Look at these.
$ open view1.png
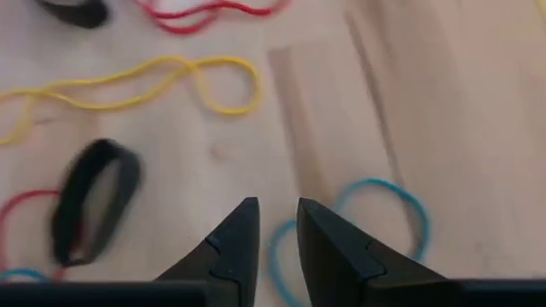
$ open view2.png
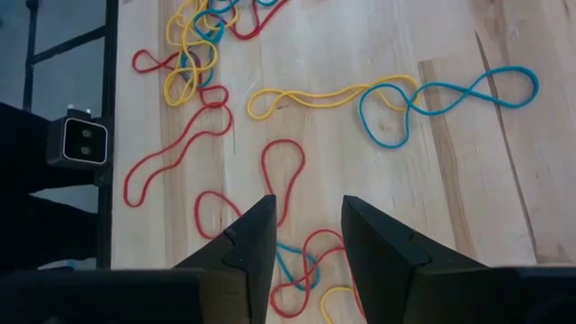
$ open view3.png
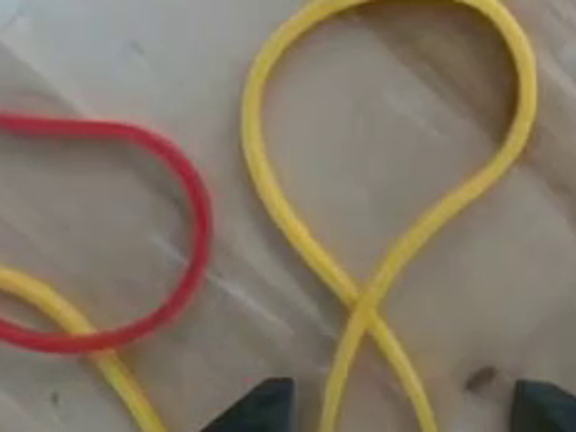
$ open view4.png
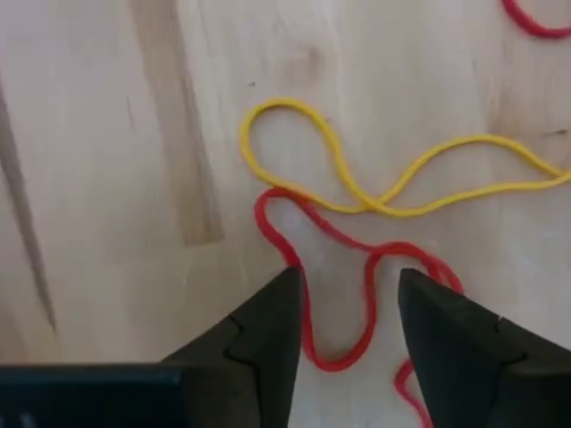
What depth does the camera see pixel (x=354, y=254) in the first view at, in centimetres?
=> about 7.0 centimetres
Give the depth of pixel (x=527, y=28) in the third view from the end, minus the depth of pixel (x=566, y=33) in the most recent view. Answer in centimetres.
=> 8.4 centimetres
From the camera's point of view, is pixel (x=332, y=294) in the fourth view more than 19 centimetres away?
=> no
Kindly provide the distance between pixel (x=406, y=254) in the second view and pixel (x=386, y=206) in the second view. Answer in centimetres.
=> about 16.4 centimetres
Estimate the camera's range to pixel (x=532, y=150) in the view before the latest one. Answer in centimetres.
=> about 8.6 centimetres
